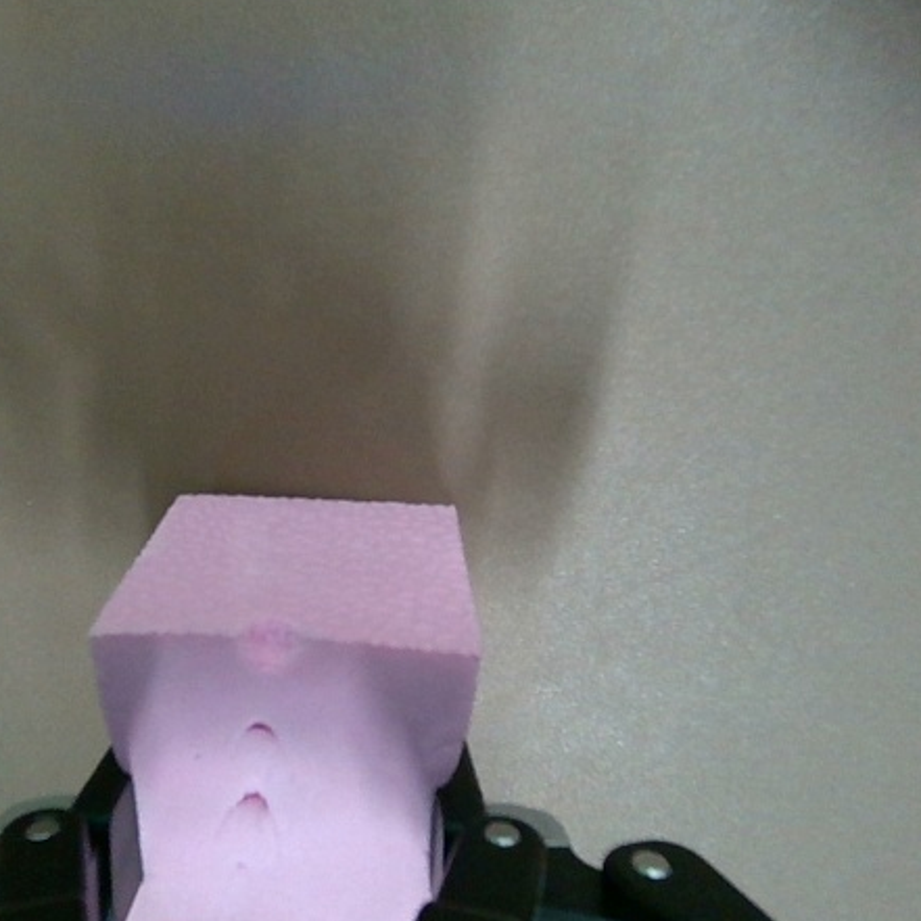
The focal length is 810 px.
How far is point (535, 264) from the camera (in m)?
0.155
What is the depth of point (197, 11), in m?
0.150
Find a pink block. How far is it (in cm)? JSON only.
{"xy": [285, 642], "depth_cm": 11.9}
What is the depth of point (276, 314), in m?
0.166
